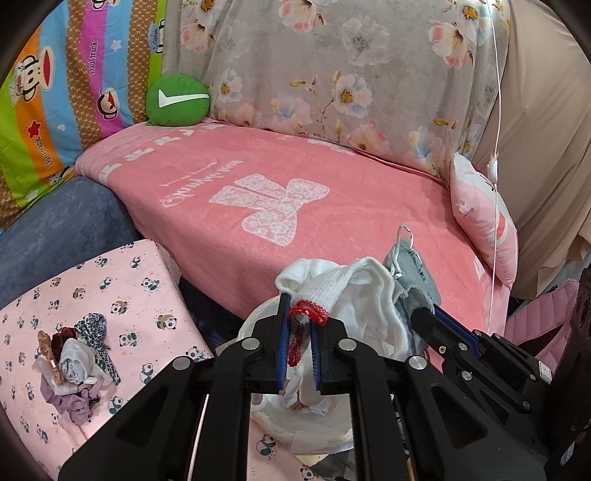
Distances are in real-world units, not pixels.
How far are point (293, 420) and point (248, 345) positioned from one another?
227 millimetres

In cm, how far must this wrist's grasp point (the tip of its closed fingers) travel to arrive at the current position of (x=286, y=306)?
2.9

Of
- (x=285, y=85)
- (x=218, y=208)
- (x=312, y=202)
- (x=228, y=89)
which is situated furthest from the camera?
(x=228, y=89)

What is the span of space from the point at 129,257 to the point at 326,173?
561 millimetres

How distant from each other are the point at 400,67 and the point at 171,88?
1.006 meters

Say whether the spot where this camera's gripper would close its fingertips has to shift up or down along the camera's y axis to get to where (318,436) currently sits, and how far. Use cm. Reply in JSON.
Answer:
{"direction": "down", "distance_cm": 19.8}

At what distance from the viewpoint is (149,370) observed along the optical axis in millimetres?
225

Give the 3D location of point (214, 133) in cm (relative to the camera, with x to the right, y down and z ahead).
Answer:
(-35.1, -43.9, 79.9)

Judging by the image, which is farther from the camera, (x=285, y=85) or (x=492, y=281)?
(x=285, y=85)

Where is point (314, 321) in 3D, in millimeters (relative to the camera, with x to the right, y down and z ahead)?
(6, 35, 95)

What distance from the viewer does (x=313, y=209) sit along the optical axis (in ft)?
1.654

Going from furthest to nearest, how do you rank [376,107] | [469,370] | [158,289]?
[376,107], [158,289], [469,370]

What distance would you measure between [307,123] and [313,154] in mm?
212

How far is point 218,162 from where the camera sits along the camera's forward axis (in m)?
0.616

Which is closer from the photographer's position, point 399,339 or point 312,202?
point 399,339

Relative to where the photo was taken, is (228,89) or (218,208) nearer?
(218,208)

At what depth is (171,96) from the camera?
2.600 feet

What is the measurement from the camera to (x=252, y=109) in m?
0.901

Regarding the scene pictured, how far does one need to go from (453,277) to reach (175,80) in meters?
1.345

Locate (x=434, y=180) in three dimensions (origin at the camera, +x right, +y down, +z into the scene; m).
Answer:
(0.536, -0.247, 0.775)

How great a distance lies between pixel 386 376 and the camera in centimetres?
6.6

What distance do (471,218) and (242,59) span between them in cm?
102.8

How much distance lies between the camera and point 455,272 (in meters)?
0.424

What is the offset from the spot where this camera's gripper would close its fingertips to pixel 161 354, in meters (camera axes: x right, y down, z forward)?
(-0.197, 0.123, 0.119)

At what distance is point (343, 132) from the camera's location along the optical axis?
0.827 metres

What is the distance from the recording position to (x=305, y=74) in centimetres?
70.3

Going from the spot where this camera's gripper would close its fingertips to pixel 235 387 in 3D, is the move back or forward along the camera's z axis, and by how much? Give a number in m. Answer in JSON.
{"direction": "back", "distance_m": 0.075}
